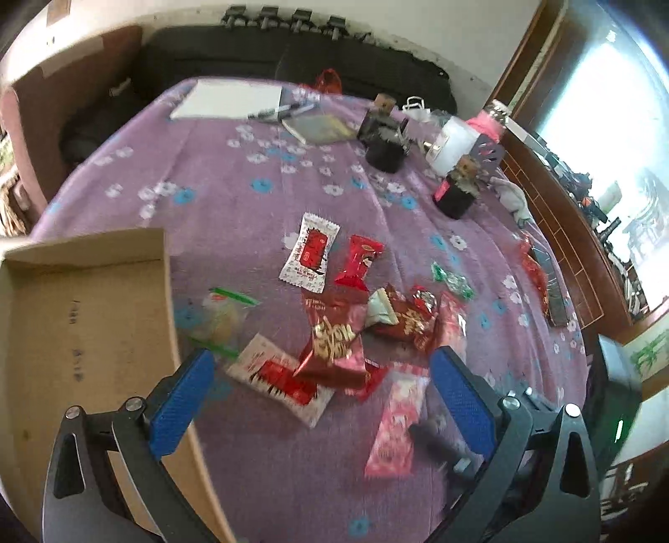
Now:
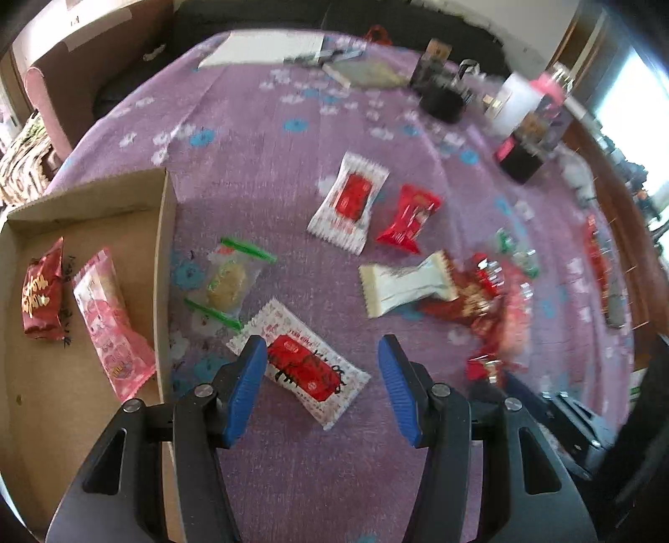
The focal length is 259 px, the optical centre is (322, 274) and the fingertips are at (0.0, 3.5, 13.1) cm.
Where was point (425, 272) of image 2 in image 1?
[372, 305]
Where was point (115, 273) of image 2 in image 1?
[125, 316]
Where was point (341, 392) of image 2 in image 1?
[318, 398]
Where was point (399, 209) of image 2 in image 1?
[350, 257]
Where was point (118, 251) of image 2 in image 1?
[123, 297]
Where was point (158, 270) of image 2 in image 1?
[172, 315]
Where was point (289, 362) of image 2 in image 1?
[277, 379]
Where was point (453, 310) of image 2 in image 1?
[397, 331]
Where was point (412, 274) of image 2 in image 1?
[362, 307]
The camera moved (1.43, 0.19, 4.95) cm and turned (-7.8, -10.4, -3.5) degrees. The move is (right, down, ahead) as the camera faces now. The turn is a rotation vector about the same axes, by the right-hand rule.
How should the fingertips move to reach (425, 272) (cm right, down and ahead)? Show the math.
Match in image 1: (372, 305)
Lens distortion: small
Without the rotation = (372, 305) rotated by (7.8, 10.4, 3.5) degrees = (421, 275)
Disparity in x = 421 - 425 = -4 px, too small to triangulate
Depth ≈ 14.9 cm
Right of the camera ≈ 6.3 cm
Down from the camera ≈ -0.1 cm
Offset = (right, down, depth) - fingertips = (6.3, -0.1, 14.9) - (0.0, 3.5, 13.1) = (6.3, -3.6, 1.8) cm
Would closing now pinch that exact spot? no
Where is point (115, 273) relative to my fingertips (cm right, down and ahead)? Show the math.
Match in image 1: (125, 316)
Lens distortion: significant, but it mostly cancels in the depth
Without the rotation = (125, 316) rotated by (7.8, 10.4, 3.5) degrees = (191, 268)
Disparity in x = 191 - 115 = 76 px
Pixels from centre = 191 - 322 = -131 px
Depth = (focal length * move right - pixels from centre * move ahead) / disparity = (259 * 1.43 - (-131) * 4.95) / 76 = (370.37 - (-648.45)) / 76 = 1018.82 / 76 = 13.4 cm
Right of the camera ≈ -14.1 cm
Down from the camera ≈ -0.1 cm
Offset = (right, down, depth) - fingertips = (-14.1, -0.1, 13.4) - (0.0, 3.5, 13.1) = (-14.1, -3.6, 0.3) cm
Would closing now pinch that exact spot? no
